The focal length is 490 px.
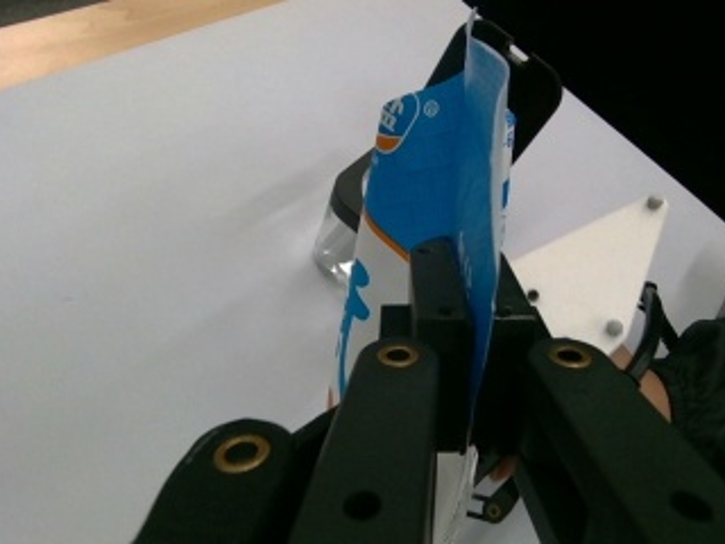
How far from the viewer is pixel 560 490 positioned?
0.224ft

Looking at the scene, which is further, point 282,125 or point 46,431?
point 282,125

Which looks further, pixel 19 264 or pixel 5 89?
pixel 5 89

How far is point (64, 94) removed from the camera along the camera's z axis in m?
0.370

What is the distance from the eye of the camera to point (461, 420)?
0.084 metres

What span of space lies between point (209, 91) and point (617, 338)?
36.4 centimetres

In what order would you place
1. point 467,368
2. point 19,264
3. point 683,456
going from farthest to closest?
point 19,264, point 467,368, point 683,456

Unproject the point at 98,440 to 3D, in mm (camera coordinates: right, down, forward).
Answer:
(-137, 88, 267)

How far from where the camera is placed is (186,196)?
35.3cm

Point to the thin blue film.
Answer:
(456, 205)

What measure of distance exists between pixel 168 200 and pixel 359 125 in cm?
17.3

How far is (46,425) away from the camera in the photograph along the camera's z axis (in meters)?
0.265

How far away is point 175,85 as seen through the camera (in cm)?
40.1

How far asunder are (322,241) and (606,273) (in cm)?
19.6

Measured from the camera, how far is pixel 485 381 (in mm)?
82

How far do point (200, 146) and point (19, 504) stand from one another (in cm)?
24.6

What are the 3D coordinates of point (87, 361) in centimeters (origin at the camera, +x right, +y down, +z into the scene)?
(-15.2, 5.0, 28.4)

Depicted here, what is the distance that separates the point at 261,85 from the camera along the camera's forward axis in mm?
425
